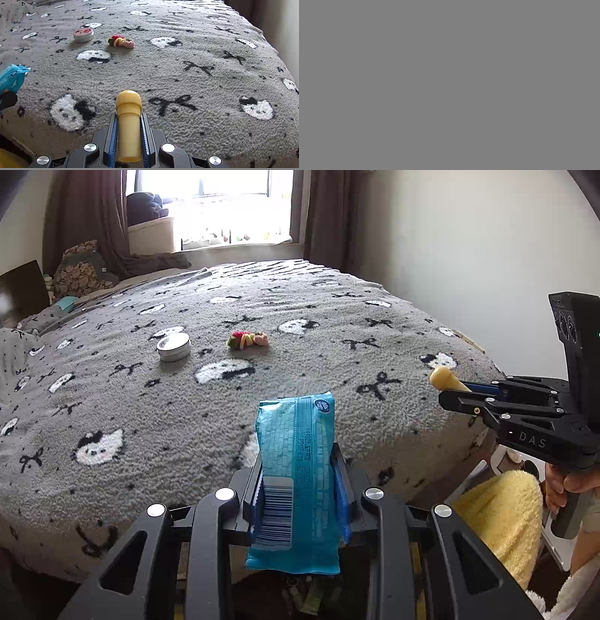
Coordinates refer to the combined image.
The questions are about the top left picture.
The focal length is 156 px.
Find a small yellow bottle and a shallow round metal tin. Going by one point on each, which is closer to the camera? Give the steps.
Small yellow bottle: pixel (128, 124), depth ≈ 10.7 cm
Shallow round metal tin: pixel (83, 34), depth ≈ 46.7 cm
Depths: 10.7 < 46.7
Answer: small yellow bottle
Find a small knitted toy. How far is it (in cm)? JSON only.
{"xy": [121, 41], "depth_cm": 42.9}
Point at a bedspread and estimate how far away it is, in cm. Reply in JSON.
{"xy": [177, 71], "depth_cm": 33.6}
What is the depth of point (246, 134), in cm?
19.7
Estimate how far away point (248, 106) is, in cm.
24.1
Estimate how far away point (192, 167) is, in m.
0.064
